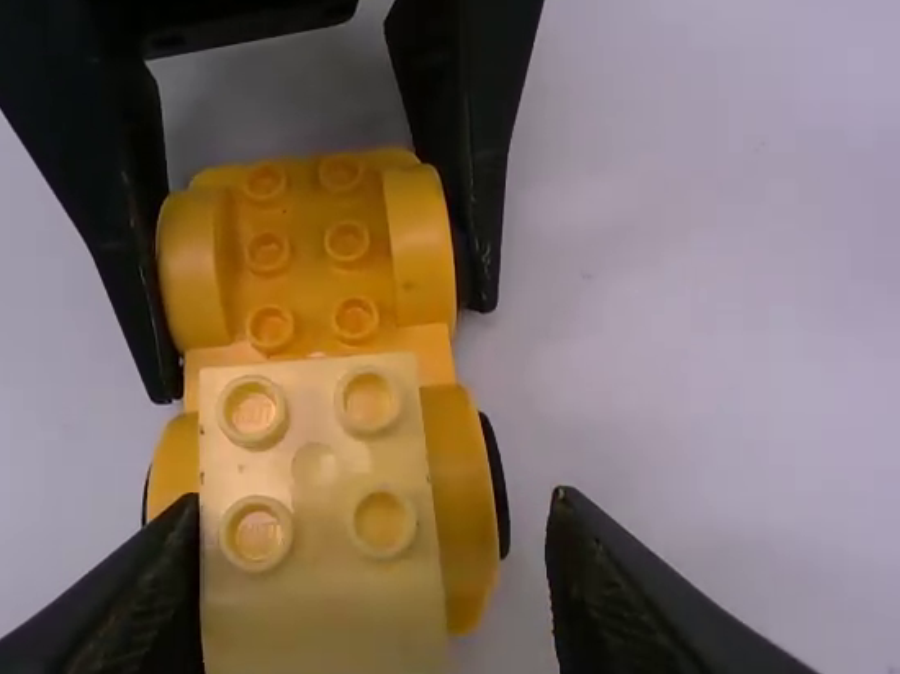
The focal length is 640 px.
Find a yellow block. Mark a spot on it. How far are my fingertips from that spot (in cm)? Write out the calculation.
Where the fingertips would meet: at (383, 525), depth ~ 9.5 cm
Yellow block: at (319, 529), depth ~ 8.8 cm
Ahead = object depth - fingertip depth = 8.8 - 9.5 = -0.7 cm
Right of the fingertips ~ -0.9 cm
Down from the fingertips ~ -0.2 cm
Total distance = sqrt(ahead**2 + right**2 + down**2) = sqrt((-0.7)**2 + (-0.9)**2 + (-0.2)**2) = 1.2 cm
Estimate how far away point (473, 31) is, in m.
0.108
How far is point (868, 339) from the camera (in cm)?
13.9
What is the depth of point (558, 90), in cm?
16.8
